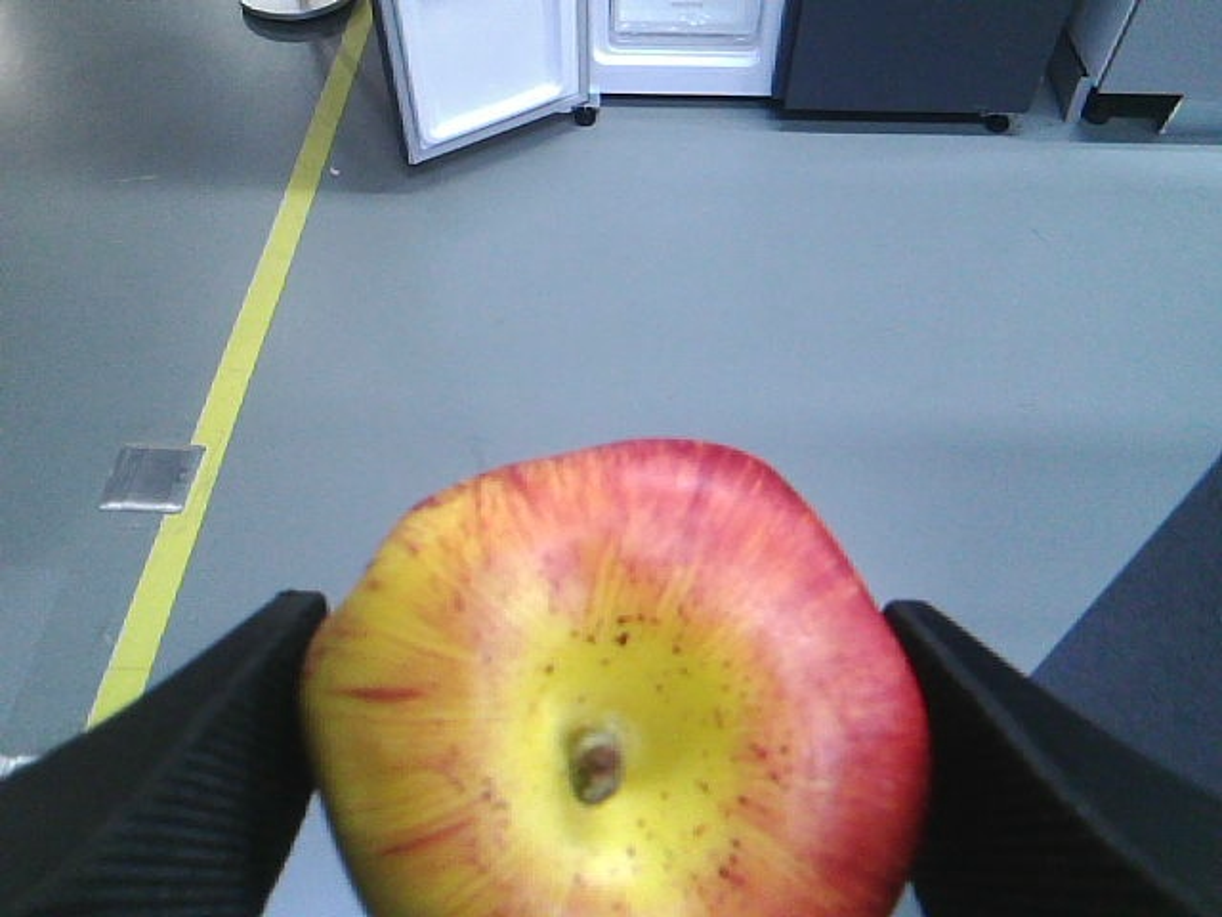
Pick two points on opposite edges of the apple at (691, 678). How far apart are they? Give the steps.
Physical size ≈ 6.7 cm
Edge pixels: (304, 678), (913, 678)
Size in pixels = 913 − 304 = 609 px
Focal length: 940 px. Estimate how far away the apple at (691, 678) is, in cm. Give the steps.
Distance = focal length × physical size ÷ size in pixels = 940 × 6.7 ÷ 609 = 10.3 cm
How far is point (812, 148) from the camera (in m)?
1.832
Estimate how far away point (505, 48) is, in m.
1.662
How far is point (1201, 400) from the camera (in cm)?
144.5
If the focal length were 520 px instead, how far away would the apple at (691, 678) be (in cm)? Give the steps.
Distance = focal length × physical size ÷ size in pixels = 520 × 6.7 ÷ 609 = 5.7 cm
